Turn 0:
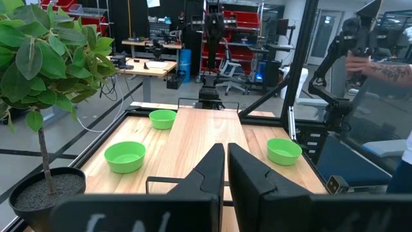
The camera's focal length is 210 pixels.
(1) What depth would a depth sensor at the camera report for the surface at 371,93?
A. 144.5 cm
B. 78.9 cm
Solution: A
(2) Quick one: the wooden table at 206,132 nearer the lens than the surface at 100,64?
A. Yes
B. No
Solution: B
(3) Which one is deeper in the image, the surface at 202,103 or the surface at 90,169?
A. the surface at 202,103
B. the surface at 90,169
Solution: A
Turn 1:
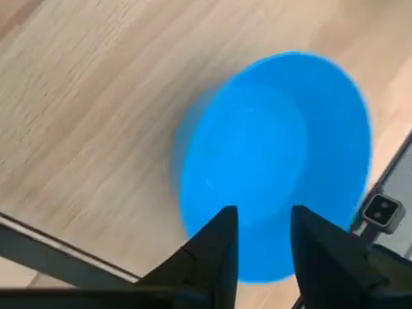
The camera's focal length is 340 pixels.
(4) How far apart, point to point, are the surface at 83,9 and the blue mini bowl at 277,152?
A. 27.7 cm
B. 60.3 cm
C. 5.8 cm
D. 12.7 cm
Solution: D
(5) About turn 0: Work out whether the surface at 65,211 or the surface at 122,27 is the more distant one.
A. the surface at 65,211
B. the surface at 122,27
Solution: B
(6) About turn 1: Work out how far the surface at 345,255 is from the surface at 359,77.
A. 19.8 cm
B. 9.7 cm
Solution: A
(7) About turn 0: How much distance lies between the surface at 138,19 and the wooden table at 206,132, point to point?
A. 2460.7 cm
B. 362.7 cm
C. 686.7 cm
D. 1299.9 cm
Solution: B
